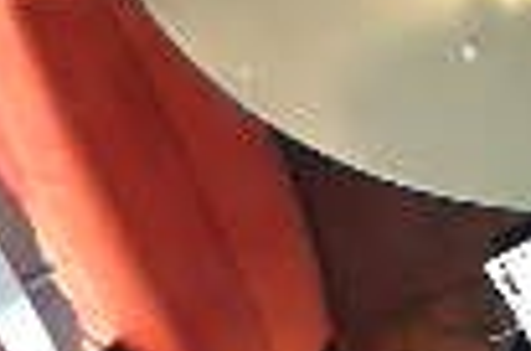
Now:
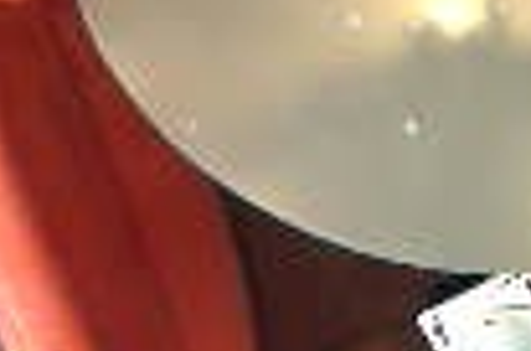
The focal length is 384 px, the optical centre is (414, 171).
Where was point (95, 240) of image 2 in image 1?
[163, 211]
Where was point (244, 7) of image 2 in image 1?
out of view
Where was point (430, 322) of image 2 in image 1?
[498, 272]
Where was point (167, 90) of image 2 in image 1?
[222, 46]
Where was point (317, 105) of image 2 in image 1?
[374, 46]
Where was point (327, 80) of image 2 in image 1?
[383, 19]
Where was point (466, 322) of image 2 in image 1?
out of view
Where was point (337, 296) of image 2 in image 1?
[403, 258]
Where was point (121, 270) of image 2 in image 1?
[190, 239]
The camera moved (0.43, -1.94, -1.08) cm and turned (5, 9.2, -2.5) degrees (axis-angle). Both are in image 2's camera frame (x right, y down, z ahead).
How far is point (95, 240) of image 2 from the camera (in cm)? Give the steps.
Same point in image 1: (163, 211)
Lens distortion: too large to triangulate
Estimated depth ≈ 56.8 cm
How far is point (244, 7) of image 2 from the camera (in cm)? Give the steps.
Same point in image 1: out of view, so can't triangulate
Estimated depth ≈ 26.4 cm
